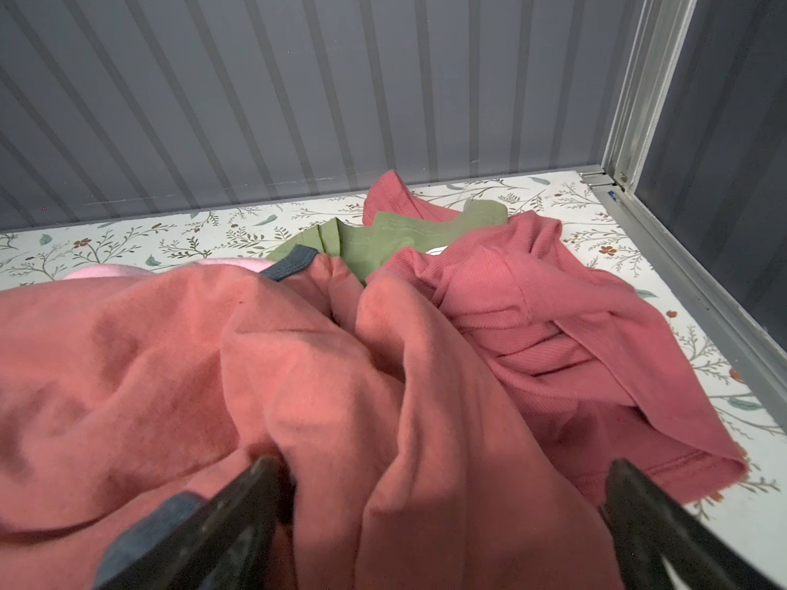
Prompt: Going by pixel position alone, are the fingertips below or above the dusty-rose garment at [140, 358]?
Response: below

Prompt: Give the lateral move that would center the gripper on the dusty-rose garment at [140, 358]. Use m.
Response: 0.133 to the left

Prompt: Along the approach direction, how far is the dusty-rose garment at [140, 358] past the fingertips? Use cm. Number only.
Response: 5.8

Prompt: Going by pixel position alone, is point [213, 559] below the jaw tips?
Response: yes

